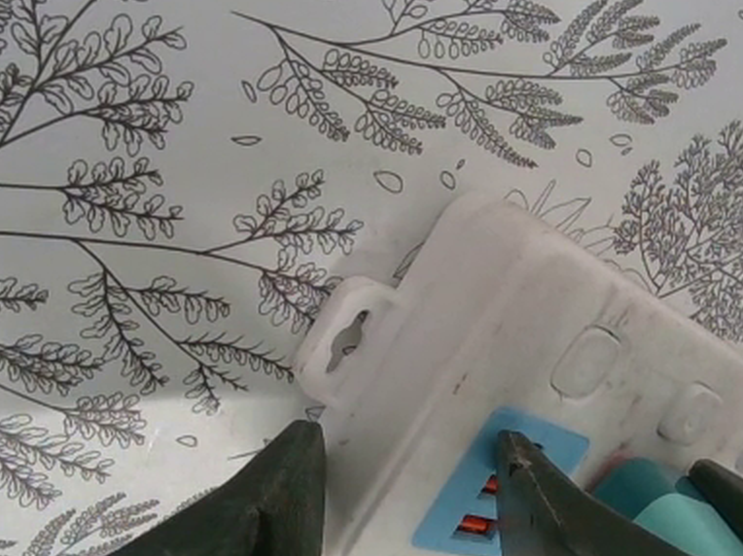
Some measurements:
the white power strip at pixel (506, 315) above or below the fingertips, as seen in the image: above
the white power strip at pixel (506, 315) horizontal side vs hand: right
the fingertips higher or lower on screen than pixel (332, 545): higher
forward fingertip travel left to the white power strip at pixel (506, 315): 1.1 cm
